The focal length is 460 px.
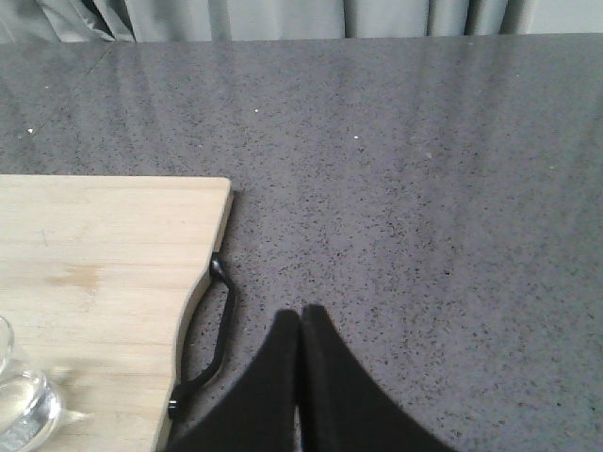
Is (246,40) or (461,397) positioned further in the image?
(246,40)

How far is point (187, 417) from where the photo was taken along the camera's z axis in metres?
0.26

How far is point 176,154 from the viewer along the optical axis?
44.1 centimetres

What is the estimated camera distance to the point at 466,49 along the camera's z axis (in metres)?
0.59

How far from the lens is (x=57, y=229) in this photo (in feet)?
1.13

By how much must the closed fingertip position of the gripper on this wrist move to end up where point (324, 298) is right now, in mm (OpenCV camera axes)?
(13, 23, 193)

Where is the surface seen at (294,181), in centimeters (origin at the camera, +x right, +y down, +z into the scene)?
(-0.9, -3.1, 40.6)

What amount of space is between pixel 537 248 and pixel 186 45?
512 millimetres

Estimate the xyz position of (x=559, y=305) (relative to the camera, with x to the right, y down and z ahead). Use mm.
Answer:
(164, 58, 300)

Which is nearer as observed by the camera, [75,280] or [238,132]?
[75,280]

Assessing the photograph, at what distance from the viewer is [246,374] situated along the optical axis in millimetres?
82

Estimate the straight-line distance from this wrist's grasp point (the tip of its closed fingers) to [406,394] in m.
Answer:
0.17

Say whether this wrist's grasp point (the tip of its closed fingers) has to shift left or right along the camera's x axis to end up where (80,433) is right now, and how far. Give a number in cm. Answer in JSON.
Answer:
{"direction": "left", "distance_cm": 11.2}

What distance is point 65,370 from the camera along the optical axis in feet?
0.84

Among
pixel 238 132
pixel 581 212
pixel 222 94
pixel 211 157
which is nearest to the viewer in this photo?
pixel 581 212

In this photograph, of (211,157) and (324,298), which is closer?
(324,298)

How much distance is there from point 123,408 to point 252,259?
131 millimetres

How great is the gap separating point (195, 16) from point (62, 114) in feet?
0.79

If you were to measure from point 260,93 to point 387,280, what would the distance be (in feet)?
0.98

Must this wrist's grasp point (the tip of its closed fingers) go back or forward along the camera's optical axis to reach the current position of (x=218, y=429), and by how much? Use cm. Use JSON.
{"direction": "back", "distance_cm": 5.1}

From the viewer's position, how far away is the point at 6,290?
30.2cm

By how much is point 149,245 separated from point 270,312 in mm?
101

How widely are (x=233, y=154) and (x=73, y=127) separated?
181mm

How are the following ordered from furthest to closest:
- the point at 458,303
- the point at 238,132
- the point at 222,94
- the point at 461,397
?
the point at 222,94
the point at 238,132
the point at 458,303
the point at 461,397

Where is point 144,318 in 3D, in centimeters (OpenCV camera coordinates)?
(-9.7, 6.2, 28.2)

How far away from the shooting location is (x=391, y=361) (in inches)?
10.80

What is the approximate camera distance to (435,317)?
29.6 cm
